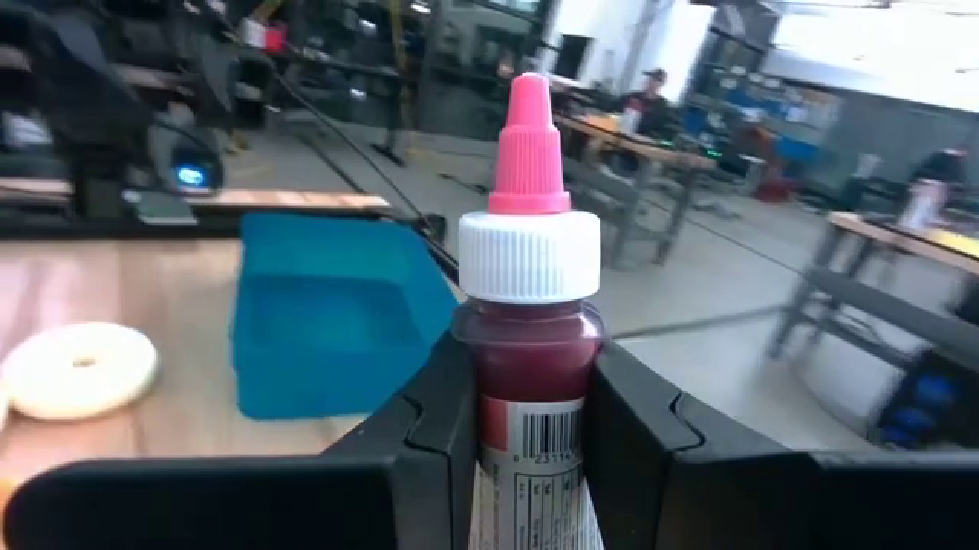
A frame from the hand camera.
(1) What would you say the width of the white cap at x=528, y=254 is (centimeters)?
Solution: 1.5
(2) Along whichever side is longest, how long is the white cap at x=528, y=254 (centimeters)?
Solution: 2.5
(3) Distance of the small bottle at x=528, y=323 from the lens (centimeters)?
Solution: 8.8
